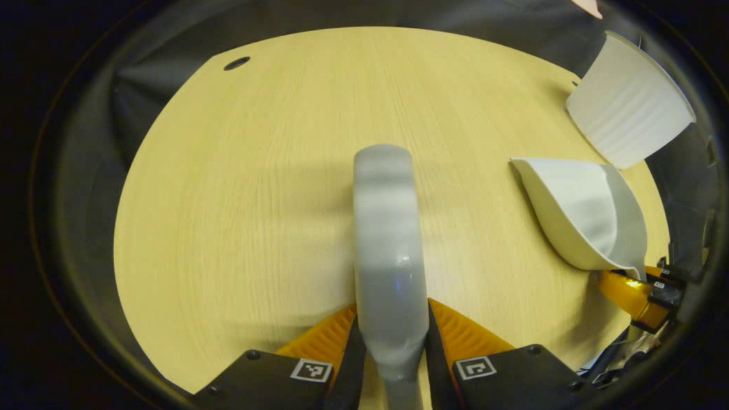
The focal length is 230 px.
Work out how far the surface at (540, 81) is from the camera's viewpoint. No need to be exact.
Answer:
About 28 cm.
Tell me if the surface at (364, 161) is beyond 30 cm from the camera.
Answer:
No.
From the camera's point of view, which is nearer: the surface at (329, 53) or the surface at (455, 264)?
Answer:
The surface at (455, 264).
Quick sanity check: the surface at (519, 90) more than 10 cm out from the camera?
Answer:
Yes.
